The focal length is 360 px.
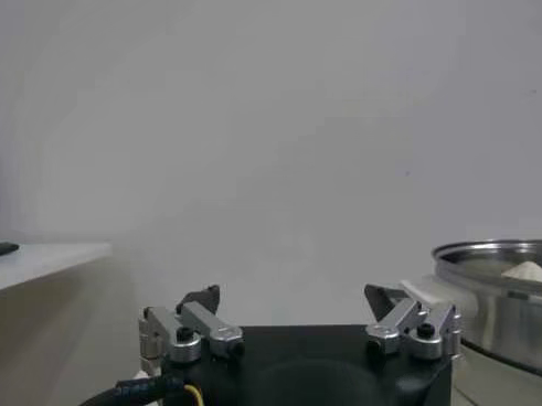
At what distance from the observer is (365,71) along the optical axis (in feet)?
2.096

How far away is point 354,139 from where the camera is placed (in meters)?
0.644

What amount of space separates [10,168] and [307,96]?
552 mm

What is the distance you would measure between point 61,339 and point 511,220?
85.4 cm

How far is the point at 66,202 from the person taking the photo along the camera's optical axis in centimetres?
65.7

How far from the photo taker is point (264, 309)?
66.0 cm

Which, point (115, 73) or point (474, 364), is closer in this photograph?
point (474, 364)

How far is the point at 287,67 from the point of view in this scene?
0.641 m

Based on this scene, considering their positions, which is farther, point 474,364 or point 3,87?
point 3,87

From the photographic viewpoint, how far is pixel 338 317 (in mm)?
657

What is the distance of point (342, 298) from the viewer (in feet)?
2.155

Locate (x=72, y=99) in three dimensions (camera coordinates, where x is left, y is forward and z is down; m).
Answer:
(0.356, 0.652, -0.185)

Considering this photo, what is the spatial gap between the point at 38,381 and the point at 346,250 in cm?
62.3

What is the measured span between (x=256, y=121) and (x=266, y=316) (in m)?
0.351

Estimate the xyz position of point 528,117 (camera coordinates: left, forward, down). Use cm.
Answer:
(-46.0, 63.7, -15.3)

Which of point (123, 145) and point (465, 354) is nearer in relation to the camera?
point (465, 354)

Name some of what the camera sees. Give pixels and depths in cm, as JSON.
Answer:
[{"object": "steamer", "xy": [537, 298], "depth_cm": 27.0}]

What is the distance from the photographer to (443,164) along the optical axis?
0.643 meters
